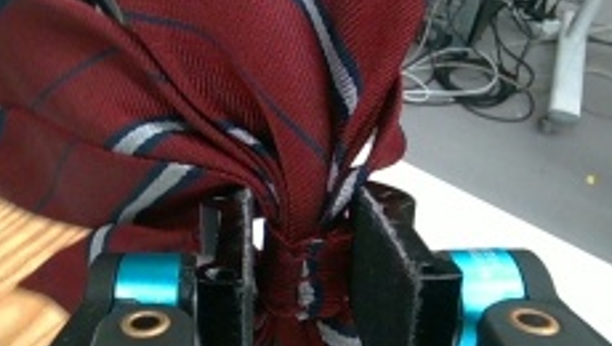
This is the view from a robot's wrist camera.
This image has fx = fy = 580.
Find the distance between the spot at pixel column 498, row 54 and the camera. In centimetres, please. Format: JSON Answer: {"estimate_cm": 169.8}
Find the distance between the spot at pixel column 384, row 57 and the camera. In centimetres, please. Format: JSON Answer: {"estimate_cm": 10.1}
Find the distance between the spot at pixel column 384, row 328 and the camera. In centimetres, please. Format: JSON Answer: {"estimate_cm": 8.6}
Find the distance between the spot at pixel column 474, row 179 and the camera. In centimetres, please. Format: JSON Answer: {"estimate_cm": 132.1}
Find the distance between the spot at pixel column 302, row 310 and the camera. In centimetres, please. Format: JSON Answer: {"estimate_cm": 10.1}
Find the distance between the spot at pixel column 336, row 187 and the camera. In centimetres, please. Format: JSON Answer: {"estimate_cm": 10.5}
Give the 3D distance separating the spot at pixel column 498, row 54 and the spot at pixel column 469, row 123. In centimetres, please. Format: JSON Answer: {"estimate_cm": 34.3}
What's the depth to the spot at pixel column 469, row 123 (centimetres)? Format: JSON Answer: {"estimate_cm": 146.4}
